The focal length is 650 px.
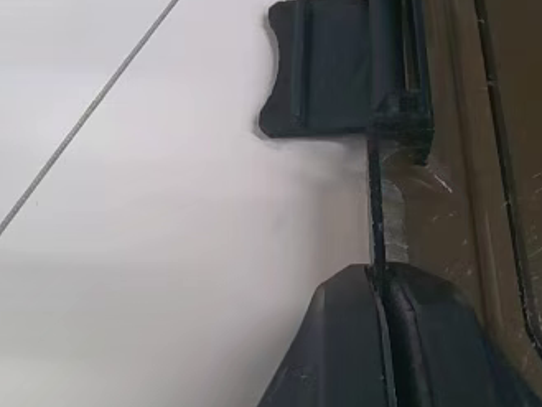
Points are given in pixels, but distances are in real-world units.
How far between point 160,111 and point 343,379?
0.240 feet

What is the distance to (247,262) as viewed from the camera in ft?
0.349

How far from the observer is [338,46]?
0.393 feet

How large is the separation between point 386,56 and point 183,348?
0.194 ft

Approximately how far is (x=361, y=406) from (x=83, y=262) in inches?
2.44

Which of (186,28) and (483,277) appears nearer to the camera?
(483,277)

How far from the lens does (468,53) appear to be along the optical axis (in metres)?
0.118

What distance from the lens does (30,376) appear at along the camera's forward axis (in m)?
0.101

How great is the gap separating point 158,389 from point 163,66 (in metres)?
0.063

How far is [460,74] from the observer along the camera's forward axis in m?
0.116

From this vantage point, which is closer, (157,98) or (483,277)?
(483,277)

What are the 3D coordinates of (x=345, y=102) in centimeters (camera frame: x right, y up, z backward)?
(1.3, 1.7, -11.4)

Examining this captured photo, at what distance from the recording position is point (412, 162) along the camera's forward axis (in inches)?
4.29

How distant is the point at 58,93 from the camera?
5.06 inches

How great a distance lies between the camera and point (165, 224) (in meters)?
0.112

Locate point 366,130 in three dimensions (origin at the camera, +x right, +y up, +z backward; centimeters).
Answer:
(1.6, 1.2, -11.0)

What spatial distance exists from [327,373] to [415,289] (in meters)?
0.020

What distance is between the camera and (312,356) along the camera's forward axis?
0.070 metres

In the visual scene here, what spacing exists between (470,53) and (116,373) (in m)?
0.082

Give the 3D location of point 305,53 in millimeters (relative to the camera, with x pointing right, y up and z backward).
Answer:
(6, 27, -121)
